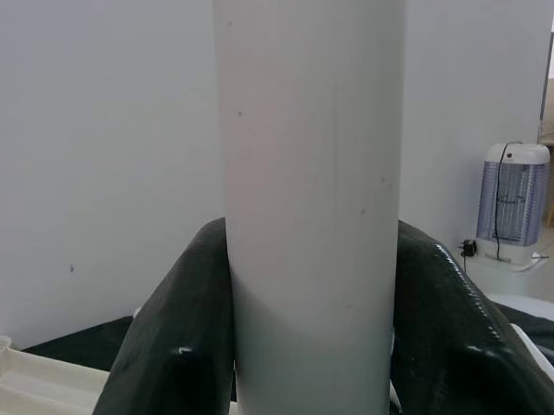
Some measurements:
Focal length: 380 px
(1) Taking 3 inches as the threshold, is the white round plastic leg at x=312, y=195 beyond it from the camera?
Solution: No
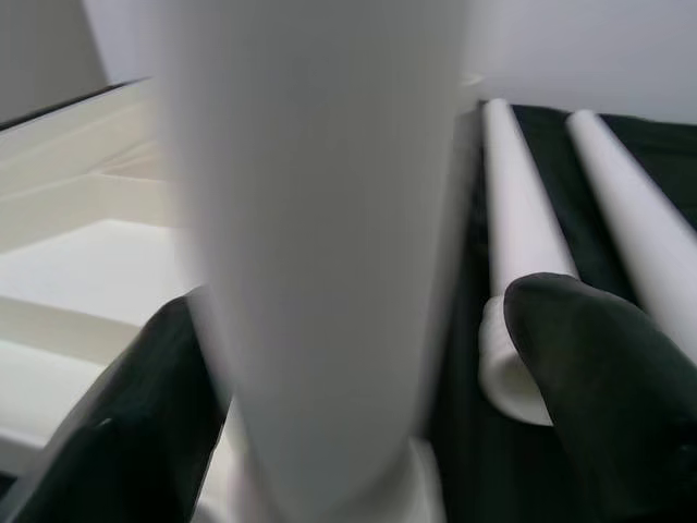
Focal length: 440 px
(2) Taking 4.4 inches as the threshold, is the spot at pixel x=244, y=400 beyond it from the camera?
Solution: No
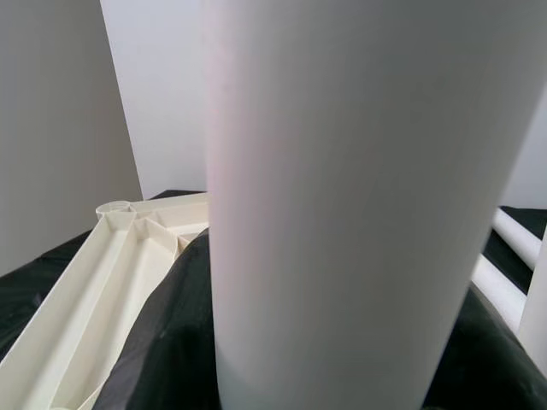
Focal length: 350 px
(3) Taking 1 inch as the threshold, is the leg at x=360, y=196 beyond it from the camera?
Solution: Yes
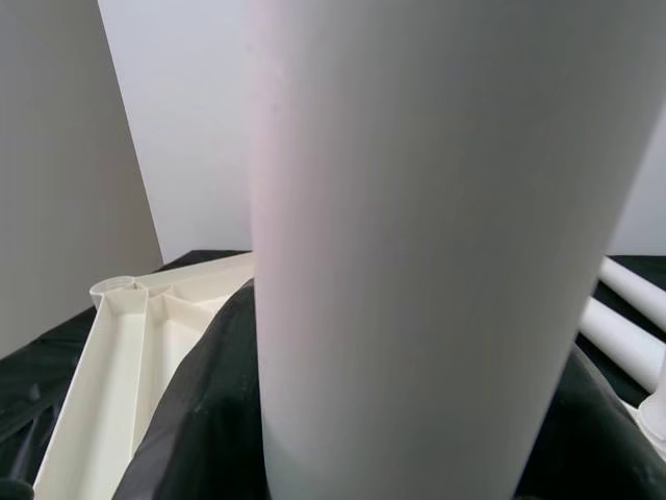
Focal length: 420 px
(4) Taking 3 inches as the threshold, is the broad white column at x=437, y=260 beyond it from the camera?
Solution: No
